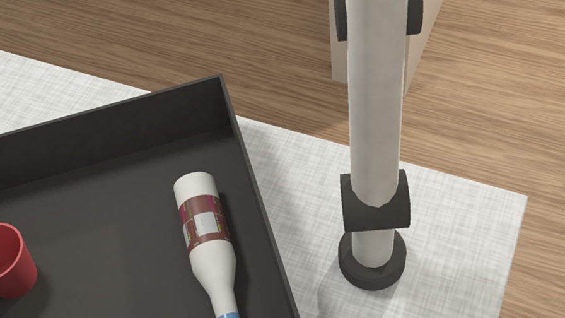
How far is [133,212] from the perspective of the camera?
3.300 ft

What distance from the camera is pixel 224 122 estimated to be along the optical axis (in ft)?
3.517

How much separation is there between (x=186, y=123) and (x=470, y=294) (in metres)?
0.485

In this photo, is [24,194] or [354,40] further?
[24,194]

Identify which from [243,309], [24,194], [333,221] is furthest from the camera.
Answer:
[24,194]

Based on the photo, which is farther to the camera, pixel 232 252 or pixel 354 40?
pixel 232 252

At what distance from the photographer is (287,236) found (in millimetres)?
964

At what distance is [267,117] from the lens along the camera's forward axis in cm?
215.1

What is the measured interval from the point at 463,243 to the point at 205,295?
0.361 metres

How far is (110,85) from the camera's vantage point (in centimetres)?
116.0

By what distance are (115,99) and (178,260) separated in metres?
0.335

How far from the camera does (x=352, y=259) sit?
0.896 m

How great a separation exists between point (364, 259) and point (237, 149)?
0.957 ft

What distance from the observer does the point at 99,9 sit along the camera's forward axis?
8.244 ft

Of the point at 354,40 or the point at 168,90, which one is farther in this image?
the point at 168,90

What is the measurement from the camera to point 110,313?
91.8 cm

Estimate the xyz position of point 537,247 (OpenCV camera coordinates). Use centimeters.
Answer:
(68.3, 23.6, 181.5)

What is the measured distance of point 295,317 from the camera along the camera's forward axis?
76.8 centimetres

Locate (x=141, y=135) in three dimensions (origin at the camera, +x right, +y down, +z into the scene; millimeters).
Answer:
(-217, -35, 1043)

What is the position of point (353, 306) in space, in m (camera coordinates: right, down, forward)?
(0.094, 0.195, 0.895)

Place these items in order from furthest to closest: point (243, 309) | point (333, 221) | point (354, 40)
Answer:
point (333, 221) → point (243, 309) → point (354, 40)

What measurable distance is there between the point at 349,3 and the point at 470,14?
1.880 meters

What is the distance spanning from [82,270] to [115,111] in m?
0.231
